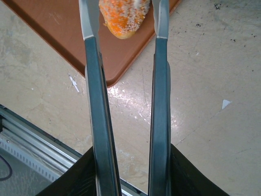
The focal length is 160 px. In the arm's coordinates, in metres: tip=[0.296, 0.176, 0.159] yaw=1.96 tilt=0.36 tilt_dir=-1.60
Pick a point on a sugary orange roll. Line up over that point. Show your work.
Sugary orange roll: at (122, 14)
Where the gripper would land: (132, 151)
Gap right in the picture ≈ -0.046 m
Gap up in the picture ≈ 0.089 m
Picture right, in the arm's axes = (cos(yaw), sin(yaw)) = (cos(1.96), sin(1.96)) = (-0.379, 0.925)
Picture up, in the arm's axes = (-sin(yaw), cos(yaw)) = (-0.925, -0.379)
Move = gap right · picture right + gap up · picture up = -0.046 · (-0.379, 0.925) + 0.089 · (-0.925, -0.379) = (-0.065, -0.076) m
Target = tip + move = (0.296, 0.176) + (-0.065, -0.076) = (0.231, 0.100) m
Distance to move = √((-0.065)² + (-0.076)²) = 0.100 m
Lined up before the move (within 0.02 m)? 0.100 ≥ 0.02, so no
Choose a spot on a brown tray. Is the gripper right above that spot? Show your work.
Brown tray: at (53, 28)
Where the gripper would land: (132, 151)
Gap right in the picture ≈ -0.188 m
Gap up in the picture ≈ 0.082 m
Picture right, in the arm's axes = (cos(yaw), sin(yaw)) = (cos(1.96), sin(1.96)) = (-0.379, 0.925)
Picture up, in the arm's axes = (-sin(yaw), cos(yaw)) = (-0.925, -0.379)
Move = gap right · picture right + gap up · picture up = -0.188 · (-0.379, 0.925) + 0.082 · (-0.925, -0.379) = (-0.005, -0.205) m
Target = tip + move = (0.296, 0.176) + (-0.005, -0.205) = (0.291, -0.029) m
Distance to move = √((-0.005)² + (-0.205)²) = 0.205 m
Lined up (within 0.02 m)? 0.205 ≥ 0.02, so no
